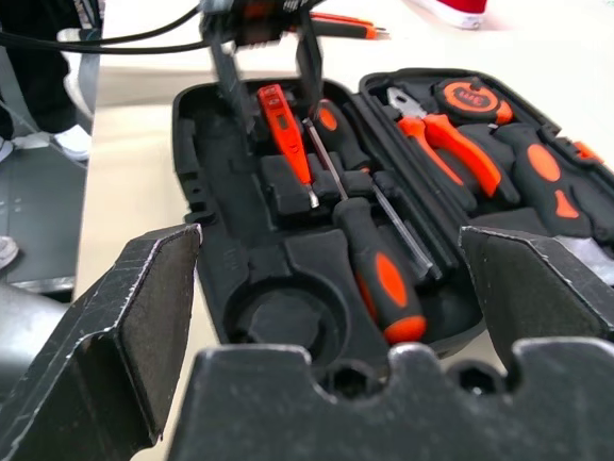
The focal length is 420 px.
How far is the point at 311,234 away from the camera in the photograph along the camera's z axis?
0.236 metres

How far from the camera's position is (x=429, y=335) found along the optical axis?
208mm

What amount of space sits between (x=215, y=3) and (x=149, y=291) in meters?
0.249

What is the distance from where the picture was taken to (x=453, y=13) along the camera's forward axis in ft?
1.801

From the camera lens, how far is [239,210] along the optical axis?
0.864 feet

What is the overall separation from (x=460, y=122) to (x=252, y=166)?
0.559 feet

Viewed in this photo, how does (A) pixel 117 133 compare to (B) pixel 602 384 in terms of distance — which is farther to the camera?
(A) pixel 117 133

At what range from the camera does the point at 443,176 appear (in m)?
0.270

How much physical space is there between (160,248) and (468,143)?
10.82 inches

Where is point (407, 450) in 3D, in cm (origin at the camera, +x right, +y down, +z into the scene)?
(1.0, 2.1, 4.1)

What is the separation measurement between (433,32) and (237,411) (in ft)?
1.977

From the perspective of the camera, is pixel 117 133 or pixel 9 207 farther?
pixel 9 207

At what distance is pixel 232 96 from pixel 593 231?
0.252 meters

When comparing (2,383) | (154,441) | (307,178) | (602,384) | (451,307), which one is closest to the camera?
(602,384)

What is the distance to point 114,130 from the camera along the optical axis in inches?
12.82

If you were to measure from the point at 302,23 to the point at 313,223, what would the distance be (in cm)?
14.1

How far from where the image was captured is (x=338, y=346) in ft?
0.640

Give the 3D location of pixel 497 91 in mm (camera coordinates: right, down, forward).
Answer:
(170, -124, 371)

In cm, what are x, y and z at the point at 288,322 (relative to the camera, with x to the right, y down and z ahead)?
(-0.9, 4.4, 20.5)

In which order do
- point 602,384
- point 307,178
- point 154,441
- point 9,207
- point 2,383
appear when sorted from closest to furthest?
point 602,384, point 154,441, point 307,178, point 2,383, point 9,207

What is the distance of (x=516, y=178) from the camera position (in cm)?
28.6

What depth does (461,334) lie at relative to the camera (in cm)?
20.3

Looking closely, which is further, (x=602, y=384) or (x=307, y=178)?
(x=307, y=178)
